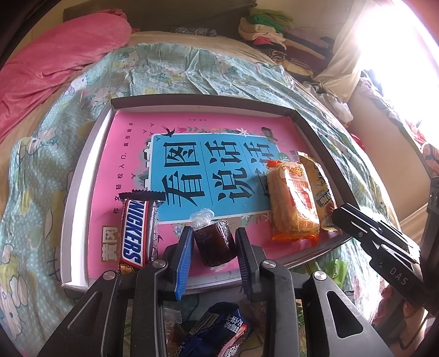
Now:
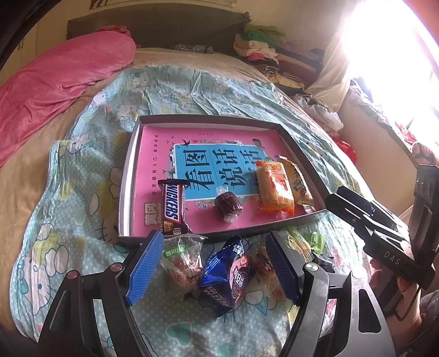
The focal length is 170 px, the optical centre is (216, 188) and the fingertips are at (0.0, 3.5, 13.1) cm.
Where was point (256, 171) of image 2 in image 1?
[268, 174]
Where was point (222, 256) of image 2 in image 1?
[206, 333]
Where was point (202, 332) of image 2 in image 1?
out of view
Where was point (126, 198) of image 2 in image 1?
[80, 218]
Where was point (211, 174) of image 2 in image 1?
[201, 180]
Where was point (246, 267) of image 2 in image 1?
[243, 333]
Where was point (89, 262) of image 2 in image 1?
[43, 305]
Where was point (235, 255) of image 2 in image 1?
[227, 334]
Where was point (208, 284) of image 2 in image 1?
out of view
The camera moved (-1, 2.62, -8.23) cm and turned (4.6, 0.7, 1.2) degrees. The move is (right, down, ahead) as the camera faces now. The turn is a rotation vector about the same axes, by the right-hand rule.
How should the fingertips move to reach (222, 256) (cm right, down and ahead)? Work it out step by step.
In image 1: (206, 333)
Lens distortion: too large to triangulate
Depth by eye ≈ 14.6 cm
Right of the camera ≈ 0.6 cm
Down from the camera ≈ 6.2 cm
From the fingertips = (right, down, depth) - fingertips = (0.6, 6.2, 14.6) - (0.0, 3.5, 13.1) = (0.6, 2.7, 1.5) cm
If I closed now, would that point be between the fingertips? no
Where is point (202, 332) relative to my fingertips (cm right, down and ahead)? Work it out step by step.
In image 1: out of view, so can't triangulate
Depth by eye ≈ 12.5 cm
Right of the camera ≈ -1.4 cm
Down from the camera ≈ 14.5 cm
From the fingertips = (right, down, depth) - fingertips = (-1.4, 14.5, 12.5) - (0.0, 3.5, 13.1) = (-1.4, 11.0, -0.6) cm
If I closed now, would that point be between the fingertips? no
